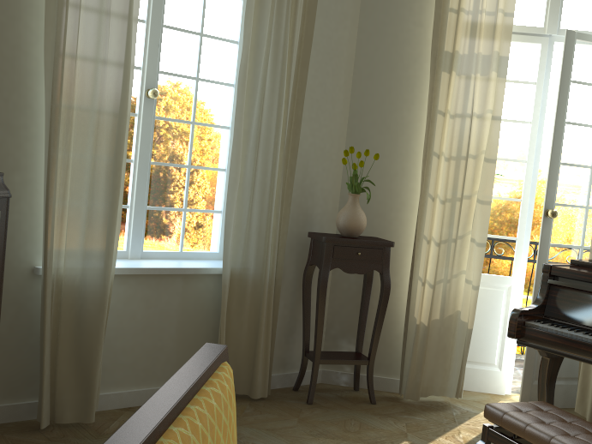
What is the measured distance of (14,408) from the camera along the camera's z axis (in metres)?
4.16

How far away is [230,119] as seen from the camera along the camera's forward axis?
5211 mm

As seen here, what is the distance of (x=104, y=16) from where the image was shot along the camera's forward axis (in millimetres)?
4064

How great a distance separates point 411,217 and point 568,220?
112 cm

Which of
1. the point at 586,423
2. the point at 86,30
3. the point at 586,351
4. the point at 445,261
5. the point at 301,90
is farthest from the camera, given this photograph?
the point at 445,261

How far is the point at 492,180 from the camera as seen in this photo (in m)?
5.20

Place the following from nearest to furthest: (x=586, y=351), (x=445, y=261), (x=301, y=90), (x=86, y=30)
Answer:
(x=586, y=351) < (x=86, y=30) < (x=301, y=90) < (x=445, y=261)

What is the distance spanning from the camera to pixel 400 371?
5397 mm

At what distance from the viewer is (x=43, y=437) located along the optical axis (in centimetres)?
399

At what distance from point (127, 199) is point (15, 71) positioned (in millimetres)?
1121

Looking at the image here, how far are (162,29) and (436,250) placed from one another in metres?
2.34

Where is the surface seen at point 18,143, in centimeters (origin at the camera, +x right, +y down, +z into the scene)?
(-147, -42, 403)

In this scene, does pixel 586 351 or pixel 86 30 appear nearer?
pixel 586 351

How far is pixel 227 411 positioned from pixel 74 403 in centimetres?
282

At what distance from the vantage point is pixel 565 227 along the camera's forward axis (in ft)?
17.8

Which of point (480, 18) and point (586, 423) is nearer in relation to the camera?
point (586, 423)

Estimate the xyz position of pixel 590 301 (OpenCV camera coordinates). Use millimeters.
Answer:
(1554, 418, 3997)

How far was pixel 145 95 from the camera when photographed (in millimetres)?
4765

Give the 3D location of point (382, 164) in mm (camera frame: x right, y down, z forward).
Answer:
(622, -416, 5457)

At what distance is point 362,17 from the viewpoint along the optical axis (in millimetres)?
5416

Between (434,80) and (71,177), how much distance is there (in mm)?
2549

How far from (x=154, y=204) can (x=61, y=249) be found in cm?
92

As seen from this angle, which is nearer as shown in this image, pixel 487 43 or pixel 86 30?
pixel 86 30
